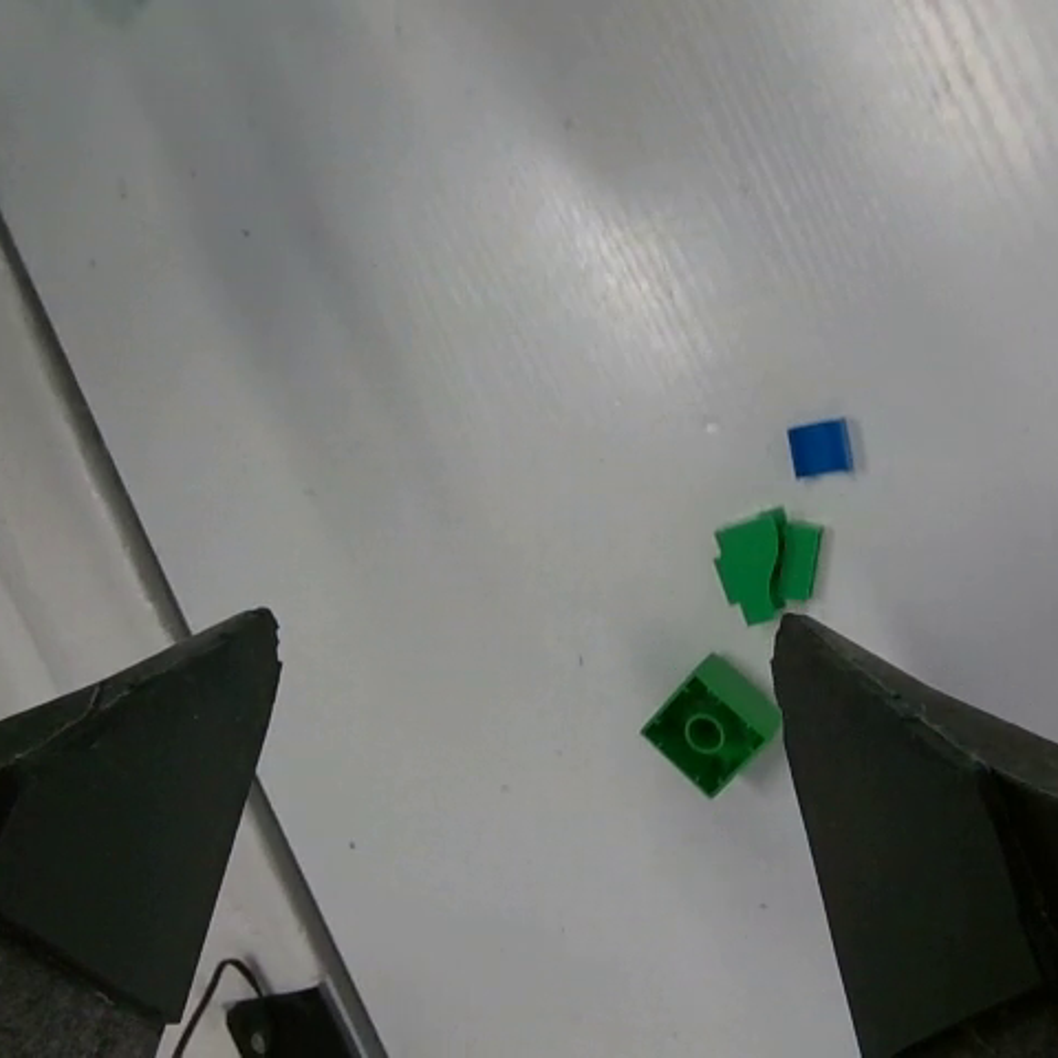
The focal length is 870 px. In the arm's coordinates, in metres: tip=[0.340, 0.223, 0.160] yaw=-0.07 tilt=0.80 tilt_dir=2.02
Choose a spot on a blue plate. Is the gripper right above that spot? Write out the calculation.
Blue plate: at (823, 450)
Where the gripper would land: (752, 500)
Gap right in the picture ≈ 0.022 m
Gap up in the picture ≈ 0.018 m
Picture right, in the arm's axes = (cos(yaw), sin(yaw)) = (cos(-0.07), sin(-0.07)) = (0.998, -0.070)
Picture up, in the arm's axes = (-sin(yaw), cos(yaw)) = (0.070, 0.998)
Move = gap right × picture right + gap up × picture up = 0.022 × (0.998, -0.070) + 0.018 × (0.070, 0.998) = (0.023, 0.016) m
Target = tip + move = (0.340, 0.223) + (0.023, 0.016) = (0.363, 0.239) m
Length of the move = √(0.023² + 0.016²) = 0.028 m
Lined up (within 0.02 m)? 0.028 ≥ 0.02, so no
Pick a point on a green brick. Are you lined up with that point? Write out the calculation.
Green brick: at (713, 724)
Where the gripper would land: (752, 500)
Gap right in the picture ≈ -0.006 m
Gap up in the picture ≈ -0.072 m
Picture right, in the arm's axes = (cos(yaw), sin(yaw)) = (cos(-0.07), sin(-0.07)) = (0.998, -0.070)
Picture up, in the arm's axes = (-sin(yaw), cos(yaw)) = (0.070, 0.998)
Move = gap right × picture right + gap up × picture up = -0.006 × (0.998, -0.070) + (-0.072) × (0.070, 0.998) = (-0.011, -0.071) m
Target = tip + move = (0.340, 0.223) + (-0.011, -0.071) = (0.329, 0.152) m
Length of the move = √((-0.011)² + (-0.071)²) = 0.072 m
Lined up (within 0.02 m)? 0.072 ≥ 0.02, so no
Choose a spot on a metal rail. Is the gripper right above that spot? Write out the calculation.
Metal rail: at (98, 472)
Where the gripper would land: (752, 500)
Gap right in the picture ≈ -0.327 m
Gap up in the picture ≈ -0.013 m (measured in the arm's xy plane; from this camera angle, the point appears above the landing spot)
Picture right, in the arm's axes = (cos(yaw), sin(yaw)) = (cos(-0.07), sin(-0.07)) = (0.998, -0.070)
Picture up, in the arm's axes = (-sin(yaw), cos(yaw)) = (0.070, 0.998)
Move = gap right × picture right + gap up × picture up = -0.327 × (0.998, -0.070) + (-0.013) × (0.070, 0.998) = (-0.327, 0.010) m
Target = tip + move = (0.340, 0.223) + (-0.327, 0.010) = (0.013, 0.233) m
Length of the move = √((-0.327)² + 0.010²) = 0.327 m
Lined up (within 0.02 m)? 0.327 ≥ 0.02, so no
